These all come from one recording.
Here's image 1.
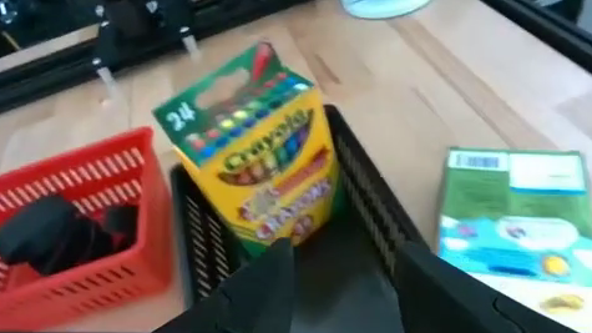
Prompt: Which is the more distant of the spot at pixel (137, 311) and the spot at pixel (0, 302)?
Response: the spot at pixel (137, 311)

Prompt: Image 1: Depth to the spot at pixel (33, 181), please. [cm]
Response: 29.5 cm

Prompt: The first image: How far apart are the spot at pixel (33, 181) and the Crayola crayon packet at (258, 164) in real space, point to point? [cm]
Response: 19.8 cm

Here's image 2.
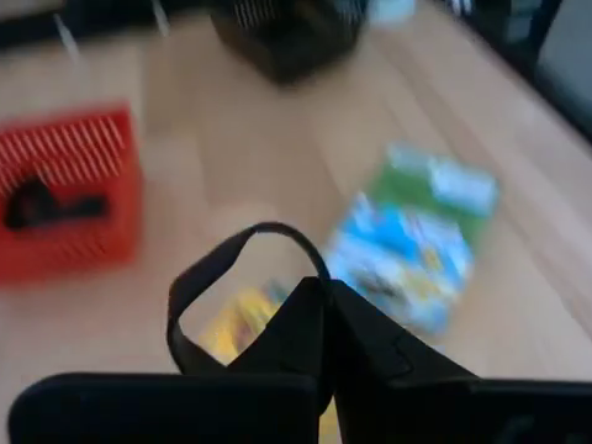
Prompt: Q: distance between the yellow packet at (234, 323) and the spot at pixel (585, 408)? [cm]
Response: 17.8 cm

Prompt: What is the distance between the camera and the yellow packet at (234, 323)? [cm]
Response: 20.1 cm

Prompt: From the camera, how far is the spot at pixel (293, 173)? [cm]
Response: 30.3 cm

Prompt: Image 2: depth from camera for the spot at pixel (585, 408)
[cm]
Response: 3.6 cm

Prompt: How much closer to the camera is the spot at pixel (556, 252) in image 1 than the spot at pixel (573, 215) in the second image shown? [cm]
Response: 7.4 cm

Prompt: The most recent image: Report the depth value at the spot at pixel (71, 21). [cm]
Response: 43.5 cm

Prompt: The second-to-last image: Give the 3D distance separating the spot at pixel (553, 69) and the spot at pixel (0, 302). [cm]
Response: 41.1 cm

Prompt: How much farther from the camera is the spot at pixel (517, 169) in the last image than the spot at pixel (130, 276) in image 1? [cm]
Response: 5.5 cm

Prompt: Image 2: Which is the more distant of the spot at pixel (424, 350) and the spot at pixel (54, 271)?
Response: the spot at pixel (54, 271)

